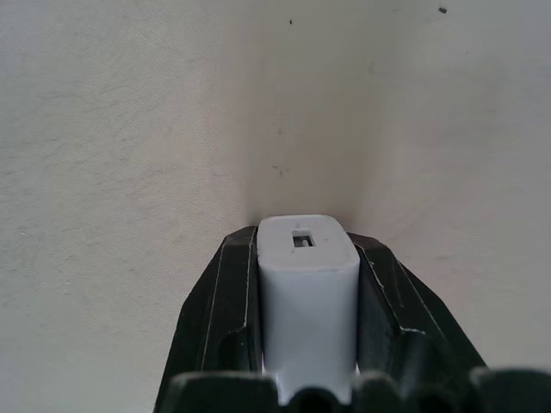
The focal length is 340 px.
The depth at the white charger at pixel (x=306, y=292) is 7.3 centimetres.
Measured from the camera, the surface at (x=332, y=35) is 8.4 centimetres away.
The estimated depth of the surface at (x=415, y=89) from the camera is 8.8 centimetres.
The surface at (x=30, y=33) appears at a camera distance of 8.5 centimetres.
The surface at (x=170, y=188) has a depth from the camera of 9.8 centimetres.
From the lens, the surface at (x=100, y=15) is about 8.3 centimetres away.
